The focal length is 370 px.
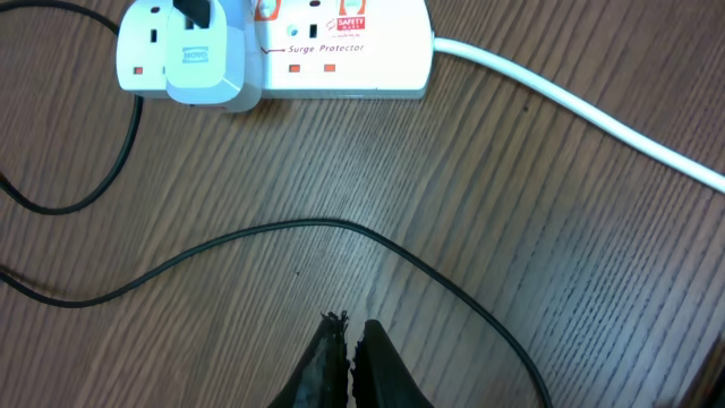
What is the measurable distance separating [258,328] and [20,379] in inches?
8.17

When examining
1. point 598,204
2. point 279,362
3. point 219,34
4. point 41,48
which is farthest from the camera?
point 41,48

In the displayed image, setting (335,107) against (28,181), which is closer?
(335,107)

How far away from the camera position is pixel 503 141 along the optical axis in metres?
0.234

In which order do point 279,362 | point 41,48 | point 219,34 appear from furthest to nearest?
point 41,48 > point 279,362 > point 219,34

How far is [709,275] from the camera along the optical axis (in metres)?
0.216

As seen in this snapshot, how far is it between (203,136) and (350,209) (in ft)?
0.398

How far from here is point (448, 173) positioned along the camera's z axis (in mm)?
240

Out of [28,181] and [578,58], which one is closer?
[578,58]

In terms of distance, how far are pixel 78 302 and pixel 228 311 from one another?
0.363ft

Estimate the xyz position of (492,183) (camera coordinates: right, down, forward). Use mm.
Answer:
(85, -12, 236)

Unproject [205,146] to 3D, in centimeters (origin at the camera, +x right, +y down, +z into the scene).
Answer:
(-11.2, -4.0, 26.7)

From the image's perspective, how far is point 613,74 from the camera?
0.224 metres

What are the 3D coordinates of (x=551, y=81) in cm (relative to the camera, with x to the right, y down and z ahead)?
(12.1, -7.6, 23.0)

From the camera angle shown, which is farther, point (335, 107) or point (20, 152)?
point (20, 152)

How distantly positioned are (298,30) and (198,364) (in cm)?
24.3

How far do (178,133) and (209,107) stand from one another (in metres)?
0.069

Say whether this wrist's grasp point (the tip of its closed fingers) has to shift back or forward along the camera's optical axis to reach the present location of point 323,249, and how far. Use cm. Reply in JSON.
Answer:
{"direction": "forward", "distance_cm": 15.8}

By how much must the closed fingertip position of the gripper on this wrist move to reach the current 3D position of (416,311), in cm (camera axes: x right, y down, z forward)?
(3.8, 3.7, 14.8)

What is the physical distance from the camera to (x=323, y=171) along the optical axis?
9.97 inches

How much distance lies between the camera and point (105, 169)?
28.0 centimetres

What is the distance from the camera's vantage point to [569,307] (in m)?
0.228

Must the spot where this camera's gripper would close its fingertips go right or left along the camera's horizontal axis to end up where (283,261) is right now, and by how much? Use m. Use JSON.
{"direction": "left", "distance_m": 0.053}

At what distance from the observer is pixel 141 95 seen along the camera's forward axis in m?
0.264

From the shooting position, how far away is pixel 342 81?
0.226 meters

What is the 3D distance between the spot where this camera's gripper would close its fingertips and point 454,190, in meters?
0.163

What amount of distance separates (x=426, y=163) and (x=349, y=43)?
89mm
